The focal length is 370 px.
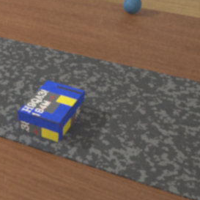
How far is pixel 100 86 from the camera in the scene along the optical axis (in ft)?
1.548

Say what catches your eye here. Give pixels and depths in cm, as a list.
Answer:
- ball (132, 4): 66.8 cm
- box (51, 111): 37.7 cm

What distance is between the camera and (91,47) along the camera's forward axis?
22.29 inches

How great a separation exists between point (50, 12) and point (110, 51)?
0.178 meters

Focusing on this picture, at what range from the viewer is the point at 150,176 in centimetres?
35.2

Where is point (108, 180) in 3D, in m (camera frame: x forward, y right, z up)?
(0.344, 0.007, -0.074)

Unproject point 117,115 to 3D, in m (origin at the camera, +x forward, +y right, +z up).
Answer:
(0.425, 0.020, -0.017)

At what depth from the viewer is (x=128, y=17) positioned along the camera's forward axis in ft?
2.219

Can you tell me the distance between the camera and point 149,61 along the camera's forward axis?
54.2 centimetres

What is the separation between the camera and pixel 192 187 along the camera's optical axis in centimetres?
34.6

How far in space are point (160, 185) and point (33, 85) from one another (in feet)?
0.671

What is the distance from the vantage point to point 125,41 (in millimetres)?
592

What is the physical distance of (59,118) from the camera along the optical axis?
36.9 cm
